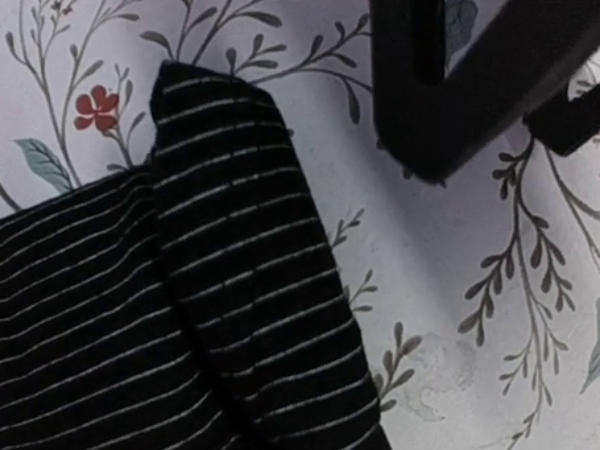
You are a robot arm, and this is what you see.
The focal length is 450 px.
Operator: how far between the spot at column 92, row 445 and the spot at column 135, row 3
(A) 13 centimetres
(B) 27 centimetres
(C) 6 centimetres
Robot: (A) 13 centimetres
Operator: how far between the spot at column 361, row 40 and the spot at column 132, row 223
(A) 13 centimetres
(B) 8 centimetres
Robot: (B) 8 centimetres
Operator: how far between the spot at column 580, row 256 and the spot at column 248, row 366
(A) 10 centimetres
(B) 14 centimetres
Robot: (A) 10 centimetres
